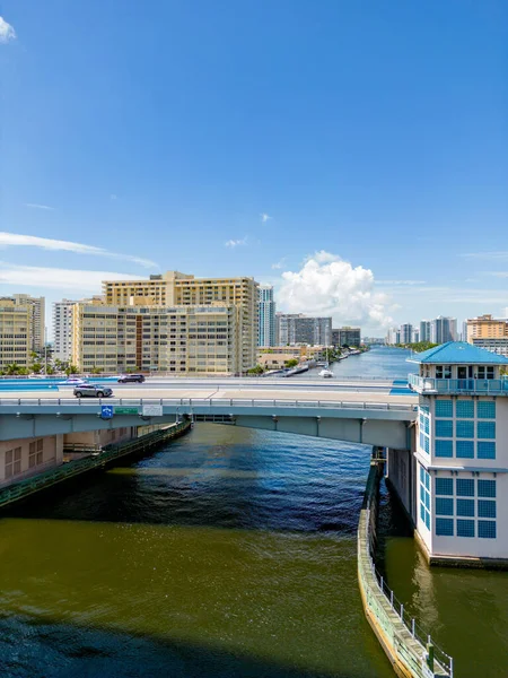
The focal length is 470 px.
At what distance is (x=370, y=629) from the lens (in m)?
19.1

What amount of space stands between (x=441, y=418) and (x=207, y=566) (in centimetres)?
1457

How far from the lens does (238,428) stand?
69.6 meters

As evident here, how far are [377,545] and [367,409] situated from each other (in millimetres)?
7662

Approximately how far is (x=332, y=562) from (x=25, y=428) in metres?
21.4

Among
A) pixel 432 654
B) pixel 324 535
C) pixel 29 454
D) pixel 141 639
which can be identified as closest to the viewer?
pixel 432 654

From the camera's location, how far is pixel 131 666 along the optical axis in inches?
680

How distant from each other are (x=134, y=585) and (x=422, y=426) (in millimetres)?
17007

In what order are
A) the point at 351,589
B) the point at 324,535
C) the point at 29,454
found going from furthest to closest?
the point at 29,454 > the point at 324,535 > the point at 351,589

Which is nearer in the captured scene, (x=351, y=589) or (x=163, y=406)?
(x=351, y=589)

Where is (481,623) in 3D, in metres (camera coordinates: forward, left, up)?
(19.42, -9.34, -11.66)

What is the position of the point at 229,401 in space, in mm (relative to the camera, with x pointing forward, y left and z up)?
(30406, 1560, -4027)

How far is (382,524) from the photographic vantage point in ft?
99.1

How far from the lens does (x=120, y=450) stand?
4825cm

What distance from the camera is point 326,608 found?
20844 millimetres

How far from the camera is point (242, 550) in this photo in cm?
2683

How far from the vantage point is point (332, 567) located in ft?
81.3

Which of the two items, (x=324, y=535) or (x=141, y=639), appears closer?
(x=141, y=639)

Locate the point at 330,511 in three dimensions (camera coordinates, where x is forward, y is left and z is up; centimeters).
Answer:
(3325, -536, -1210)

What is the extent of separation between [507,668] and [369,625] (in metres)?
5.01

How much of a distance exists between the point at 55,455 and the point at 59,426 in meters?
11.7

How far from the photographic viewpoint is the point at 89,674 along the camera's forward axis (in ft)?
55.3

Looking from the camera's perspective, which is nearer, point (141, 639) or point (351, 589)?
point (141, 639)
